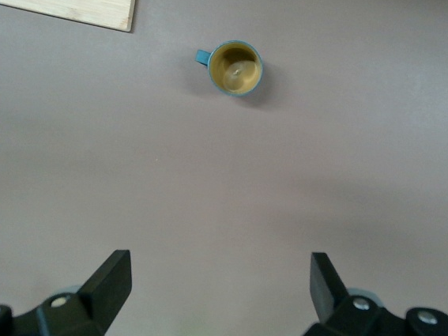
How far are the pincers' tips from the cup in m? Roughly 0.417 m
